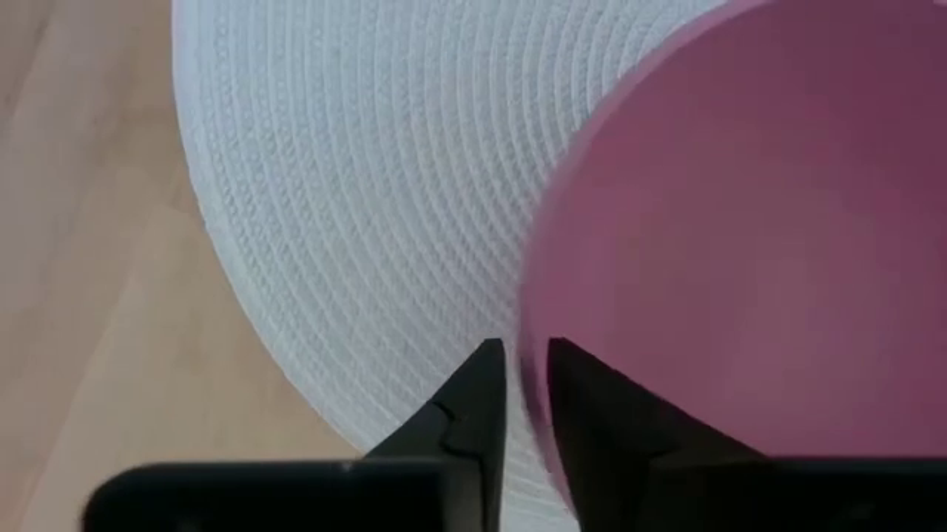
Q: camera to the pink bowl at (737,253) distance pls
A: 13.5 cm.
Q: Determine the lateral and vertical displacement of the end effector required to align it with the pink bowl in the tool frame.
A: Right: 6.3 cm / up: 1.4 cm.
